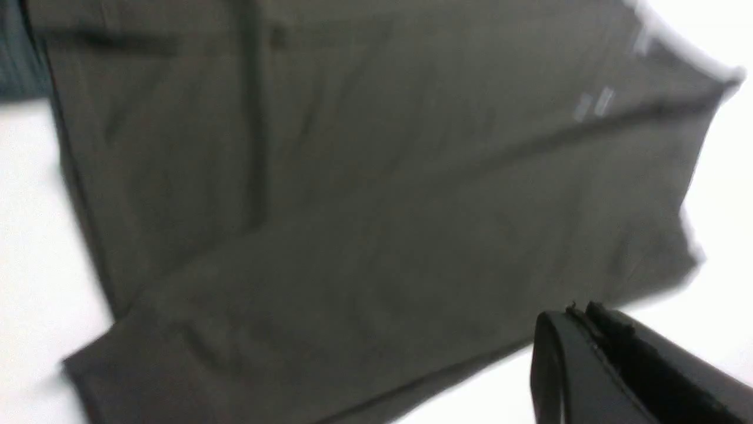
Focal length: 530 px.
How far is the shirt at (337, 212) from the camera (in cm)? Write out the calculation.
True span ≈ 46.6 cm
Edges: (77, 212), (682, 212)
Span in the image = 682 - 77 = 605 px
Depth = focal length · true span / span in the image = 530 · 46.6 / 605 = 40.8 cm
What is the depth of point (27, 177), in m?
0.34
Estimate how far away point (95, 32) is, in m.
0.42
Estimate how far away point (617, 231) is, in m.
0.43
